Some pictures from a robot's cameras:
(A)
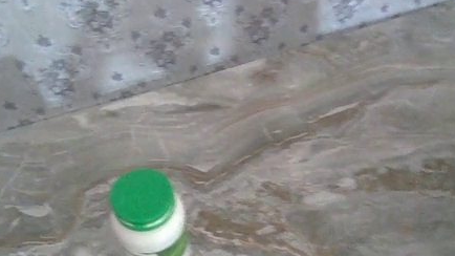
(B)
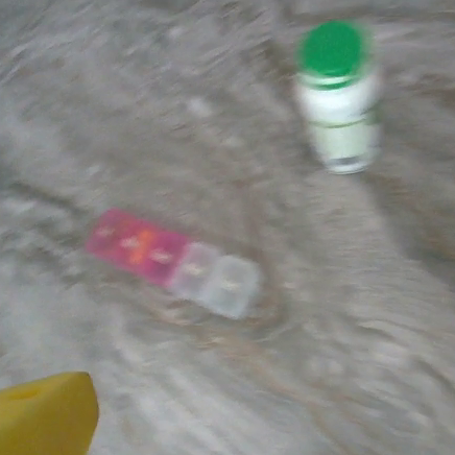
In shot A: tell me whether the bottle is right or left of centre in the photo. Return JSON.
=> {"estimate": "left"}
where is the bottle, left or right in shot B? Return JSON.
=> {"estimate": "right"}
